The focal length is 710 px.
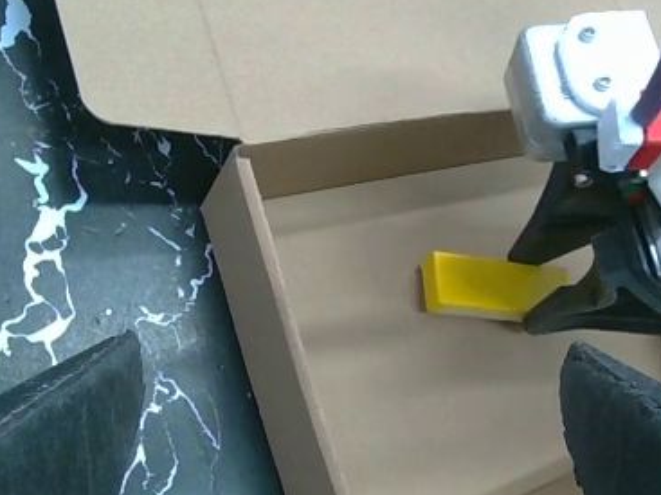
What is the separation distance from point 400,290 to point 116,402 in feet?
0.776

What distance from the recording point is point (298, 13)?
0.313 metres

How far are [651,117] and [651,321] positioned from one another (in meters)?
0.135

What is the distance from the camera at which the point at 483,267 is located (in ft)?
1.189

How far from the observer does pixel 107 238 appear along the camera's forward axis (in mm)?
309

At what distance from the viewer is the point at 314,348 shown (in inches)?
13.03

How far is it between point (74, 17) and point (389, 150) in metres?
0.149

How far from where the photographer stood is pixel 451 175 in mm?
392

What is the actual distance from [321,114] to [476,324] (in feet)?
0.475

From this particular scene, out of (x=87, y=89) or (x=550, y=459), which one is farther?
(x=550, y=459)

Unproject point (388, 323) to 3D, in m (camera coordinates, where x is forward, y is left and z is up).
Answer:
(0.349, -0.029, -0.038)

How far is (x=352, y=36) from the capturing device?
32.0 cm

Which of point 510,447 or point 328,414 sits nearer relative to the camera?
point 328,414

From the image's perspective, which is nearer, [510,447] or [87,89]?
[87,89]

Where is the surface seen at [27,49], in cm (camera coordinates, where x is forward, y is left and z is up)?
(32.0, 13.4, 8.8)

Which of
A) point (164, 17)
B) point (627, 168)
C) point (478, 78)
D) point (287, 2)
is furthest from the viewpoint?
point (478, 78)

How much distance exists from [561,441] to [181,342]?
0.208 m

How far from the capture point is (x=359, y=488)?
31.9cm

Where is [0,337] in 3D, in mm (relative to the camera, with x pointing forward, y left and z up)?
(282, 130, -36)

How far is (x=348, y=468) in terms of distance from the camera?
0.320m

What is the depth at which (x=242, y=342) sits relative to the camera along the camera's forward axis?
31.4 cm

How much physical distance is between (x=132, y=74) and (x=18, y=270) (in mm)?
94

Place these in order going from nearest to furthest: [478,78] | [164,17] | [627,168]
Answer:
[627,168] < [164,17] < [478,78]
